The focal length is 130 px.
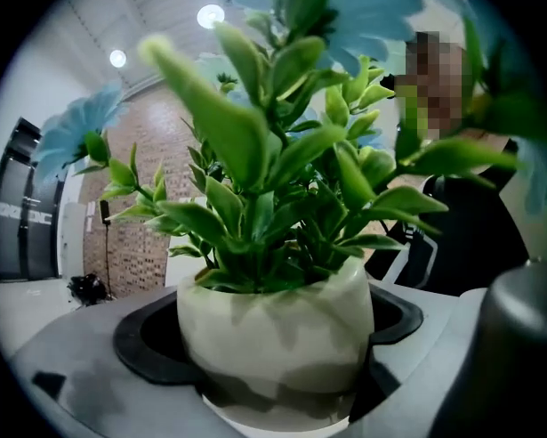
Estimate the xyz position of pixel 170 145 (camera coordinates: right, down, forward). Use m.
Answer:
(-1.650, -1.169, 1.689)

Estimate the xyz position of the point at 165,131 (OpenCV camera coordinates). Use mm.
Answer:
(-1880, -1524, 1732)

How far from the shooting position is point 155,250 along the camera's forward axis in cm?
146.3

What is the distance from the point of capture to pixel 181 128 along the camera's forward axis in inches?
68.43

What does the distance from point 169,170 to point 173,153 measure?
0.955 ft

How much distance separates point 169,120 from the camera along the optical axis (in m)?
1.769

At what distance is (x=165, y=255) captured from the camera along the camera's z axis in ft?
4.778

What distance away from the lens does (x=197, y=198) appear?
1.551m

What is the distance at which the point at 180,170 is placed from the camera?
5.345 ft

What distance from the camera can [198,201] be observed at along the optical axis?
153.7 cm

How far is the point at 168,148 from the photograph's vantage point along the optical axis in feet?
5.518

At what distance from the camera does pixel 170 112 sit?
1802 mm

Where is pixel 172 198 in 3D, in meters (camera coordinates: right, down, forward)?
(-1.356, -0.269, 1.570)
